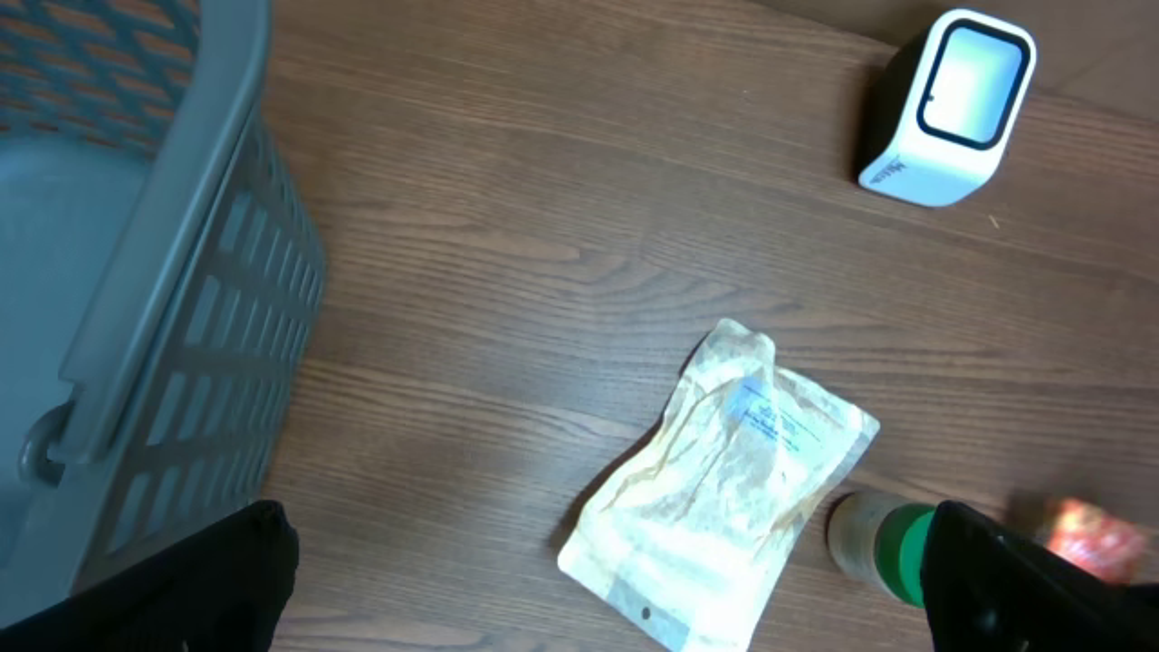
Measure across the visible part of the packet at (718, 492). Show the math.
Actual size ≈ 12.3 cm
Opposite edges: (649, 443), (792, 546)
Size in the image = √((792 - 649)² + (546 - 443)²) = 176 px
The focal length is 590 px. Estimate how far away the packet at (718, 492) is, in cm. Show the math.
Depth = focal length × actual size / size in the image = 590 × 12.3 / 176 = 41.2 cm
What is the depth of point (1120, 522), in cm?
46.3
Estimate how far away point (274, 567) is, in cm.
9.2
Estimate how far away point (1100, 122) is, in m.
0.55
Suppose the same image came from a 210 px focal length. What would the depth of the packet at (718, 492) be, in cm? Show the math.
Depth = focal length × actual size / size in the image = 210 × 12.3 / 176 = 14.7 cm
